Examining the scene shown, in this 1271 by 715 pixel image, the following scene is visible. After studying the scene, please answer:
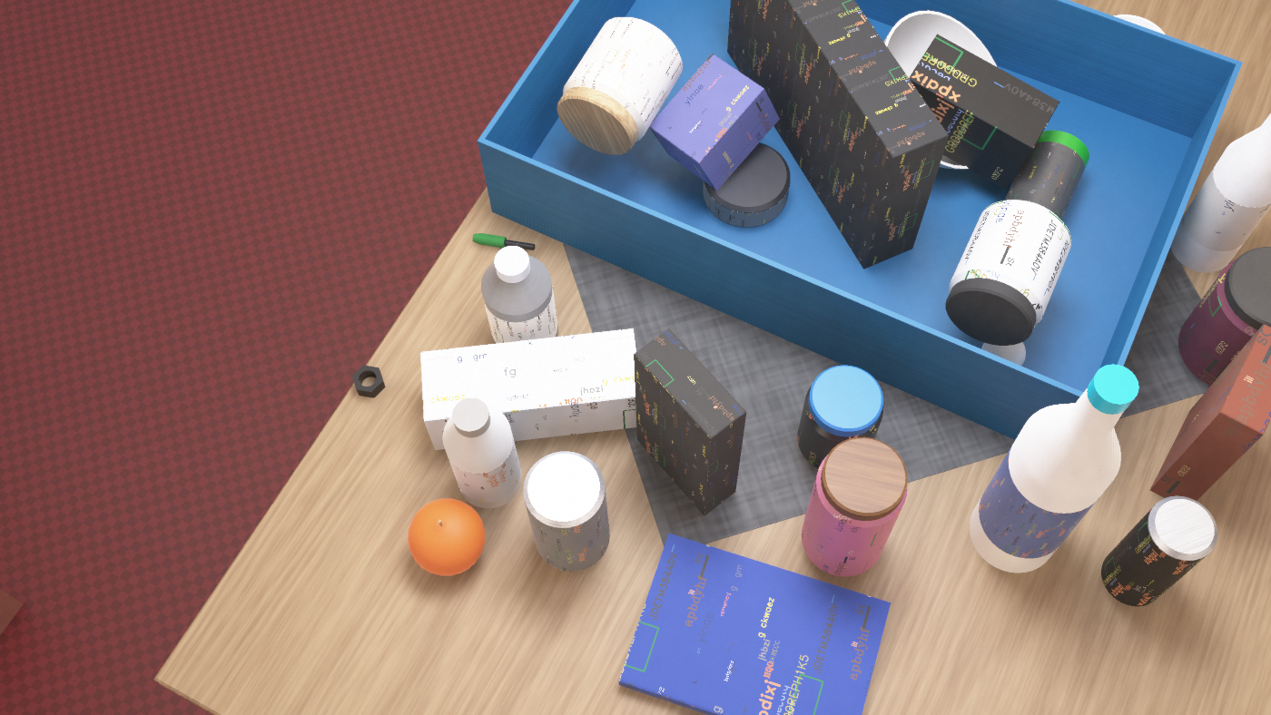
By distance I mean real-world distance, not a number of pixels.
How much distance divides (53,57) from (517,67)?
2.681ft

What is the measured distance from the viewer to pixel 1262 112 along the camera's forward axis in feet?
4.52

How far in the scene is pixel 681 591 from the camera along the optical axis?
1.14m

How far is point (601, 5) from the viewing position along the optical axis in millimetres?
1366

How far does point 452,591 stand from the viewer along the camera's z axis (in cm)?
116.4

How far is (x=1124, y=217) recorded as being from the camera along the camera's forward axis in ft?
4.33

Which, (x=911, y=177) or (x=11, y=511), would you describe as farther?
(x=11, y=511)

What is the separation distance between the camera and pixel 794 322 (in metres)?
1.23

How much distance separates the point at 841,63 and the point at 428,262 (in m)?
1.10

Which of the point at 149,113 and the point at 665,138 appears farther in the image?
the point at 149,113

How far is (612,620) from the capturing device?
1150 mm

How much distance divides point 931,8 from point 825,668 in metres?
0.69

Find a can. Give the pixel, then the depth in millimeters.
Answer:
(1158,551), 1039 millimeters

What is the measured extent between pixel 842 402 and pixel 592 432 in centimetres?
23.6

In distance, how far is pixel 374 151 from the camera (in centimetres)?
224.2

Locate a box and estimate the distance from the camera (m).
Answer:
(687, 421), 1.057 m

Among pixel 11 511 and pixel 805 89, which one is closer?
pixel 805 89

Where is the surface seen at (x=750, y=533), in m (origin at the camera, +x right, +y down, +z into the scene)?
(0.102, 0.155, 1.183)

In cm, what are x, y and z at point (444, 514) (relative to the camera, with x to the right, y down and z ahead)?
(-16.2, 13.3, 113.3)
